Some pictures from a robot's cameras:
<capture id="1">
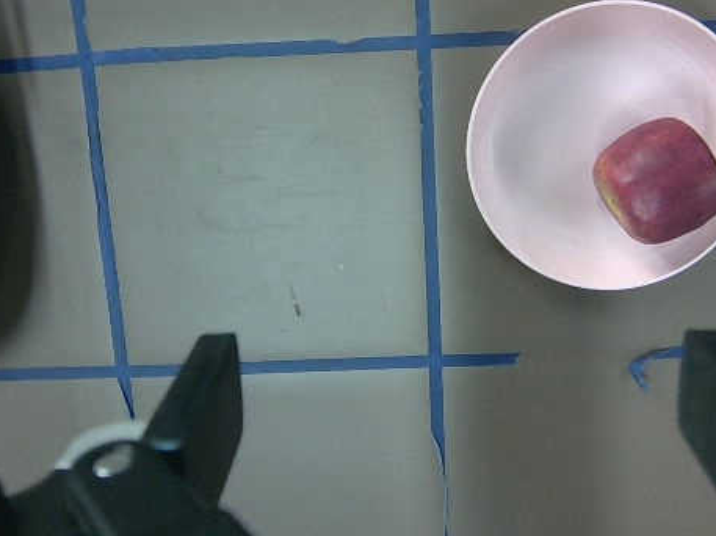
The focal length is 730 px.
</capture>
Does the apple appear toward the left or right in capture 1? right
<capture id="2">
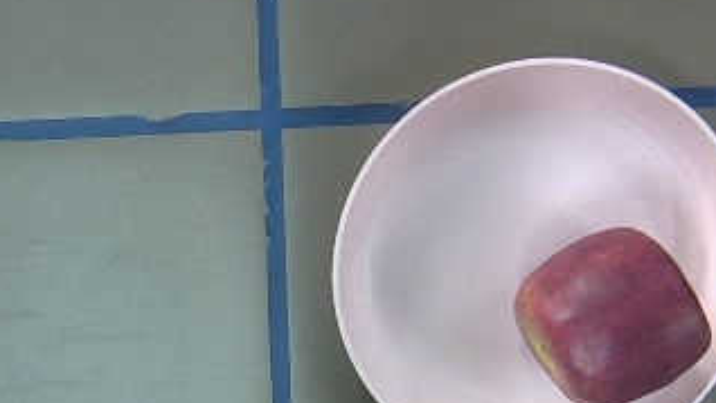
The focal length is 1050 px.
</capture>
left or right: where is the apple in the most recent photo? right
